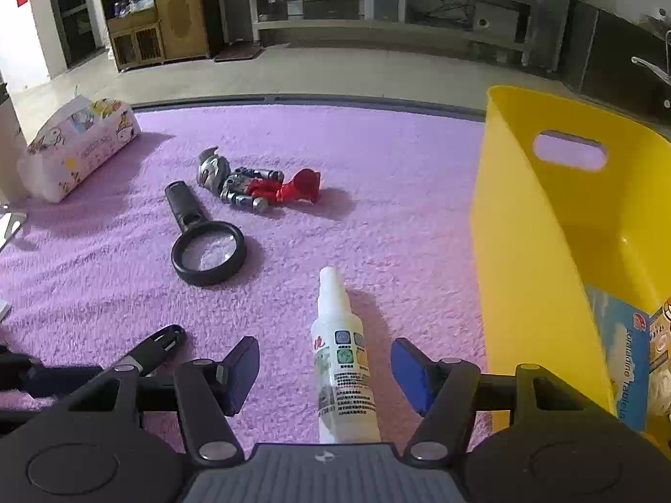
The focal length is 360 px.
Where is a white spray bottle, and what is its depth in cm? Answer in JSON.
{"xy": [347, 407], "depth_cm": 16.5}
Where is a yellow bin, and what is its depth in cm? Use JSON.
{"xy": [625, 228], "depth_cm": 26.3}
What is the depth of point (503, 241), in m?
0.19
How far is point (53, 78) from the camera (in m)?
2.53
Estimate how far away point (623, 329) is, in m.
0.19
